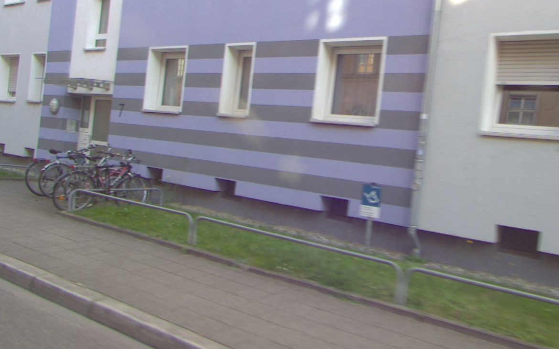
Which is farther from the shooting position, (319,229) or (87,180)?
(87,180)

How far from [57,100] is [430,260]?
34.9 ft

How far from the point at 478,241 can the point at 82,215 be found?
6.19 meters

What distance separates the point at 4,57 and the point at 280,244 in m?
12.7

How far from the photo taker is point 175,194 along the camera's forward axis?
10291mm

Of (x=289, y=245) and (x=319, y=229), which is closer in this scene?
(x=289, y=245)

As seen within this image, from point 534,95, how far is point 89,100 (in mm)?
10875

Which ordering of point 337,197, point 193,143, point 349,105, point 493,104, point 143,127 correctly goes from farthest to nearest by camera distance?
point 143,127 → point 193,143 → point 349,105 → point 337,197 → point 493,104

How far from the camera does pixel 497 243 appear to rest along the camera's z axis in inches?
245

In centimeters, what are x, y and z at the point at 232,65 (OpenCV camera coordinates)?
(-90, -208, 960)

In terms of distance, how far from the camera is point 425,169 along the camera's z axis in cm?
675

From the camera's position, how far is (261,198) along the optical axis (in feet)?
28.7

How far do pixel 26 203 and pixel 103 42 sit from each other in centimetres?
534

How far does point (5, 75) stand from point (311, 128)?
11.7 m

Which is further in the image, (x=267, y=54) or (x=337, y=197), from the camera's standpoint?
(x=267, y=54)

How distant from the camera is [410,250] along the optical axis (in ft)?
22.9

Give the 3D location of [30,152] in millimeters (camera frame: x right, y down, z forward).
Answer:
(-6862, -593, 14380)

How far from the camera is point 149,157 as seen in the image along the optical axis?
35.3 feet

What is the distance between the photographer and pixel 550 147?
567 centimetres

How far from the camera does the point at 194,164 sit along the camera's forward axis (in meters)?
9.86

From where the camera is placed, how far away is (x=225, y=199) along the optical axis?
382 inches

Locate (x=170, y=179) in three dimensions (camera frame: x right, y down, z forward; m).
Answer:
(-2.23, 0.09, 10.29)

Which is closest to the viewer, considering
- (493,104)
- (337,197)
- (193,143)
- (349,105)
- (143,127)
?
(493,104)
